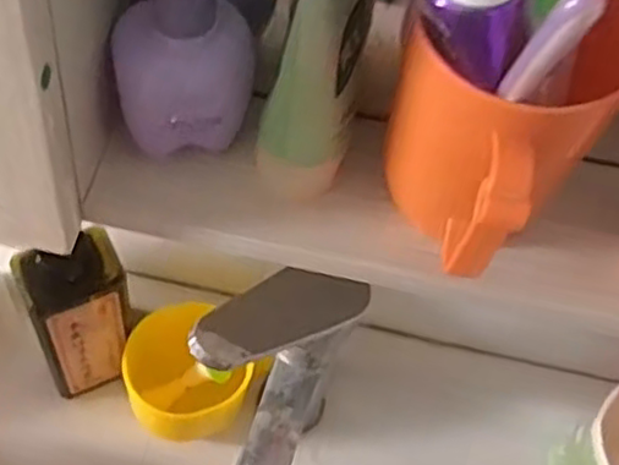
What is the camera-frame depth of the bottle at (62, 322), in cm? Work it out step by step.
Edges: (32, 249), (90, 390)
Real span across the line of sight ≈ 9.9 cm
Apparent span = √((90 − 32)² + (390 − 249)²) = 152 px
Focal length ≈ 800 px
Distance from the camera = focal length × real span / apparent span = 800 × 9.9 / 152 = 52.1 cm
